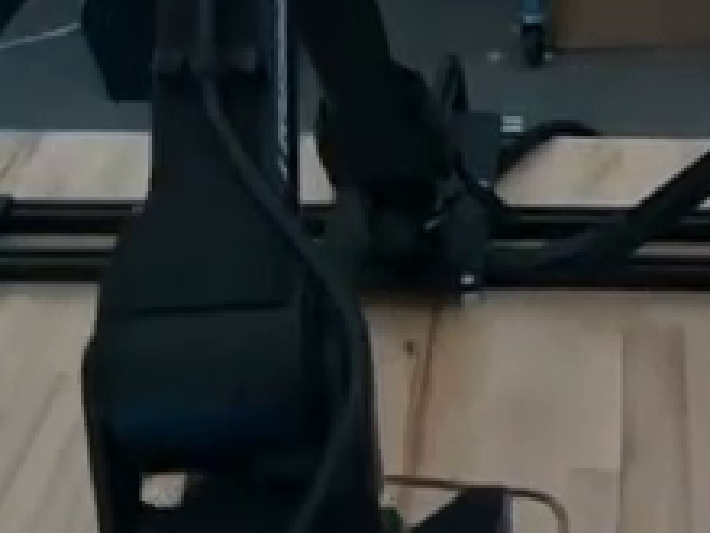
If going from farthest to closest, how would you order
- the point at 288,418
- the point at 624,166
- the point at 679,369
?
the point at 624,166, the point at 679,369, the point at 288,418

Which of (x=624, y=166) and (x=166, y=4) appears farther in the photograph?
(x=624, y=166)

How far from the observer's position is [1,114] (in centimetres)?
281.9

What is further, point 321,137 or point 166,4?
point 321,137

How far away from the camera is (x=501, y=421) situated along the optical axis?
0.705m

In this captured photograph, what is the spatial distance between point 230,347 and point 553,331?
0.473 meters

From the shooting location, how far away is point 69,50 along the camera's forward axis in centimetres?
300.4

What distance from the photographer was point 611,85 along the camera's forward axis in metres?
2.528

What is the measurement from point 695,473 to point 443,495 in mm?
165

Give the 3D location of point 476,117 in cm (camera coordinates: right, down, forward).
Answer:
(10.4, -12.5, 89.9)

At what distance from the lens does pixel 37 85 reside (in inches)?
113.72

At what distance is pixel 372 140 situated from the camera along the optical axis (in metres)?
0.722

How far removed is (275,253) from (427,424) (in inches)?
15.82

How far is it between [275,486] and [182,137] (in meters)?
0.116

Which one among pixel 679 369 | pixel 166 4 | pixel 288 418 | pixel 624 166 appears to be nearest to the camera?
pixel 288 418

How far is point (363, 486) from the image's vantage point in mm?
325

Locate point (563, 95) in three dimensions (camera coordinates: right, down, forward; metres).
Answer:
(0.501, -0.413, 2.520)

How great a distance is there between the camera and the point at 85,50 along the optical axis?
299.4 centimetres

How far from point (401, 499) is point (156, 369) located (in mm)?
381

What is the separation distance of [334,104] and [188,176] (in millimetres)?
321

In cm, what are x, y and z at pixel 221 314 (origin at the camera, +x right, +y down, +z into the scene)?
(-3.8, 1.5, 32.7)

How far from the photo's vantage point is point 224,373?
0.320 metres

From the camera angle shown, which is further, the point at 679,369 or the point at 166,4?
the point at 679,369
